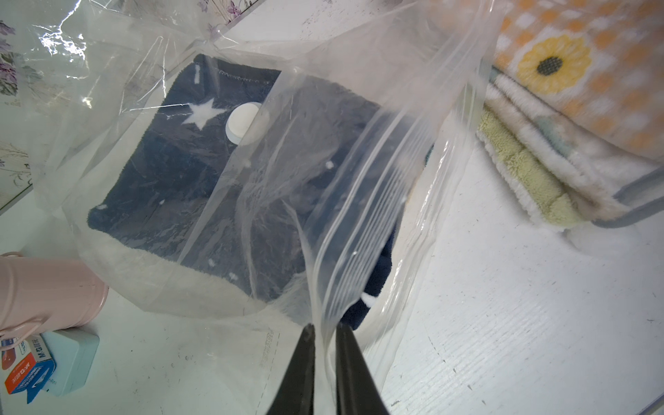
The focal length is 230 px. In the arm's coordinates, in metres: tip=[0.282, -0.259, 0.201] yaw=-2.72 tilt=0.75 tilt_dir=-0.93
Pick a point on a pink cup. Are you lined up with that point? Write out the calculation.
Pink cup: at (54, 294)
Going straight down, the gripper lands at: (360, 294)
Error right in the picture: about -0.372 m
Error up in the picture: about -0.001 m
Picture right, in the arm's axes = (cos(yaw), sin(yaw)) = (cos(-2.72), sin(-2.72)) = (-0.912, -0.409)
Picture up, in the arm's axes = (-sin(yaw), cos(yaw)) = (0.409, -0.912)
Move = error right * picture right + error up * picture up = -0.372 * (-0.912, -0.409) + (-0.001) * (0.409, -0.912) = (0.339, 0.153) m
New position = tip + move = (0.282, -0.259) + (0.339, 0.153) = (0.621, -0.106) m
Distance to move = sqrt(0.339^2 + 0.153^2) = 0.372 m
Lined up (within 0.02 m)? 0.372 >= 0.02, so no
